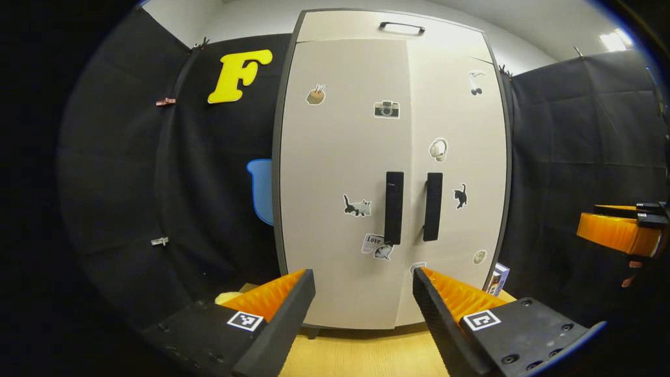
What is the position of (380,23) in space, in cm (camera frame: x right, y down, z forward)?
(9.2, -45.0, 33.8)

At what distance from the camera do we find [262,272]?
2.869 ft

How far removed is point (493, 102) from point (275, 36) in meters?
1.024

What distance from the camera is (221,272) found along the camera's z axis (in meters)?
0.834

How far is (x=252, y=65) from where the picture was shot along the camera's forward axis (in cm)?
75.4

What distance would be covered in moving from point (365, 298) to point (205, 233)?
0.786 m

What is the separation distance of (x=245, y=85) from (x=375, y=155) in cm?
78.8

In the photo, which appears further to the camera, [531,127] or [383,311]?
[531,127]

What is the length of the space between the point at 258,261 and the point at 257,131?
0.652 metres

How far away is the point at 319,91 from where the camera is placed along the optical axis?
13.45 inches

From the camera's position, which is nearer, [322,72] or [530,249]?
[322,72]

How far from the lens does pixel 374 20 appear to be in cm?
34.2

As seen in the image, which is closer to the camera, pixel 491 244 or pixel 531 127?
pixel 491 244

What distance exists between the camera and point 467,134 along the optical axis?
13.14 inches

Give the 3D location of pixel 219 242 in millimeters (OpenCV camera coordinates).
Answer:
(-537, 284, 826)

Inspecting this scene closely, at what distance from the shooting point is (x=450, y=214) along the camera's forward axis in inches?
13.82

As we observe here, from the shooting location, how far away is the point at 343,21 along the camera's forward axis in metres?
0.349
